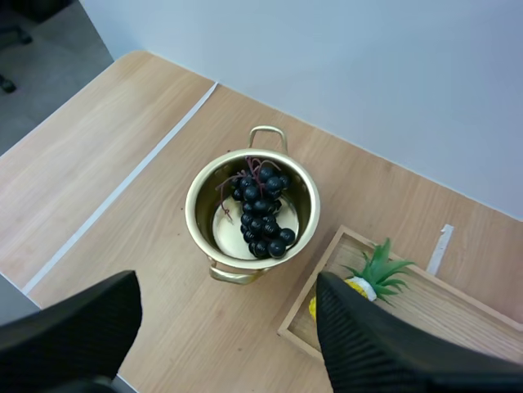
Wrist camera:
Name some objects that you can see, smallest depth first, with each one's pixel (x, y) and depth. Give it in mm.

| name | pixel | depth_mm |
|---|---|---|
| yellow toy pineapple | [374, 281] | 357 |
| wooden tray | [431, 304] | 387 |
| gold metal pot | [202, 201] | 421 |
| black grape bunch | [259, 189] | 422 |

